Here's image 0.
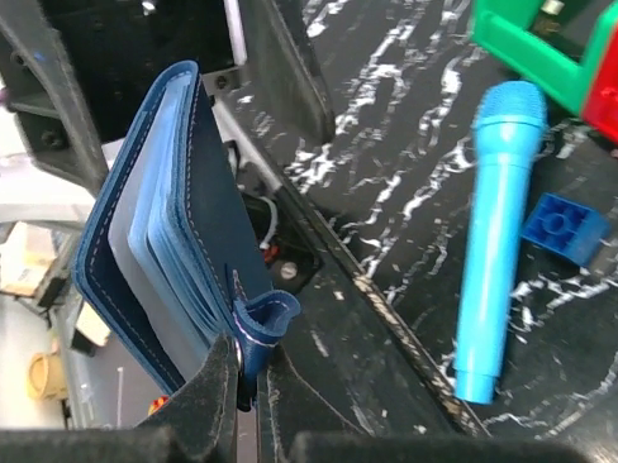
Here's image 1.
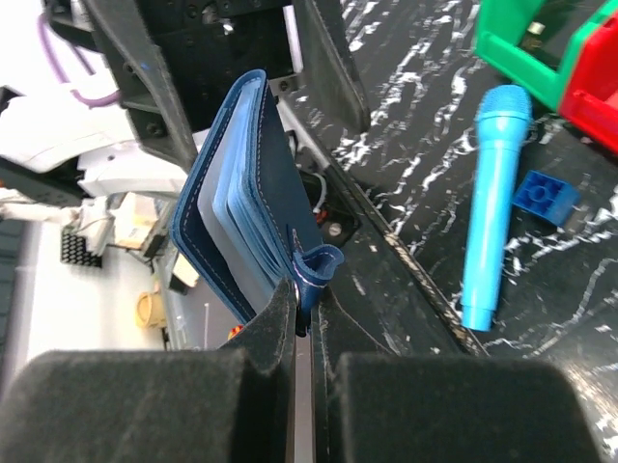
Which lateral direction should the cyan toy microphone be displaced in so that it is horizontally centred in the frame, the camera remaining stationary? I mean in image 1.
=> Left
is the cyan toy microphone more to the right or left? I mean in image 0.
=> Right
